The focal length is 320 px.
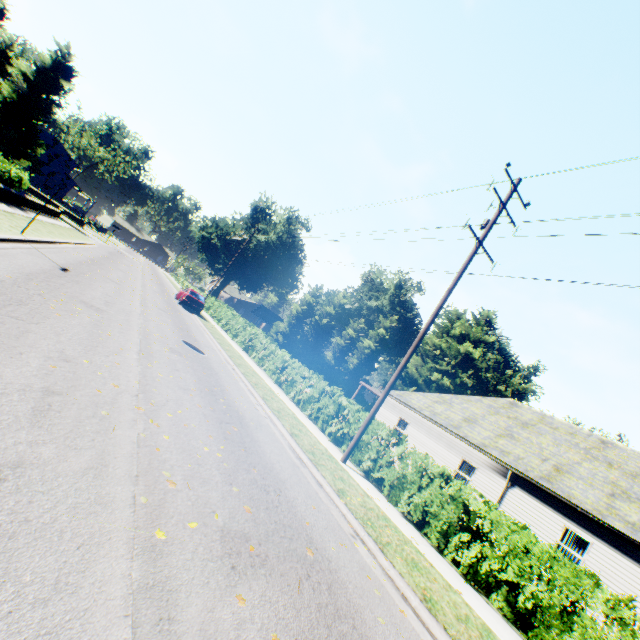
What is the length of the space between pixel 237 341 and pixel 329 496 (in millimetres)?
19508

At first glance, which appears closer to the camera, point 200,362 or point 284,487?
point 284,487

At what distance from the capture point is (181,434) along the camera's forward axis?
537 centimetres

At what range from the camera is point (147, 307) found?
49.6ft

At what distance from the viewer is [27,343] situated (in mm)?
4961

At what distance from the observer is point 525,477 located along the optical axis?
1487cm

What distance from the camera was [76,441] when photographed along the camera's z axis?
3.61 metres

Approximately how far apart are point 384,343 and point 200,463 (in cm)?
5041

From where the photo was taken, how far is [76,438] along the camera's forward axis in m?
3.66

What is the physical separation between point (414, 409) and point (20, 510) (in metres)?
21.1

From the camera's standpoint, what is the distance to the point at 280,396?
48.5 ft

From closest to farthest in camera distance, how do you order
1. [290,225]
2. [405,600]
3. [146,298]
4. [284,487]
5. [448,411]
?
[405,600]
[284,487]
[146,298]
[448,411]
[290,225]

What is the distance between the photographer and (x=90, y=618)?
2.12 m

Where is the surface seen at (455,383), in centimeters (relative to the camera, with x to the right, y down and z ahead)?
(2015, 944, 4759)

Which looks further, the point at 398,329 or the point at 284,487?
the point at 398,329

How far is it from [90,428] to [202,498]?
1648 millimetres

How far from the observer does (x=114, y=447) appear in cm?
393

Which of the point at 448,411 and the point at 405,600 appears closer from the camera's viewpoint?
the point at 405,600

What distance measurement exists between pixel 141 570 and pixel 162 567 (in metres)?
0.20

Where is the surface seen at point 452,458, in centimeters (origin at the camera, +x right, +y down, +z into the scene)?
(747, 781, 1805)

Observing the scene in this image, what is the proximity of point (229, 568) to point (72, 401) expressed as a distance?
2.96 m

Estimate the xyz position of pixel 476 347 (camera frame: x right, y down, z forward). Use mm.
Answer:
(23995, 4216, 49062)

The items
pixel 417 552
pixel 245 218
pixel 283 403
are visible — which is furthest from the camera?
pixel 245 218
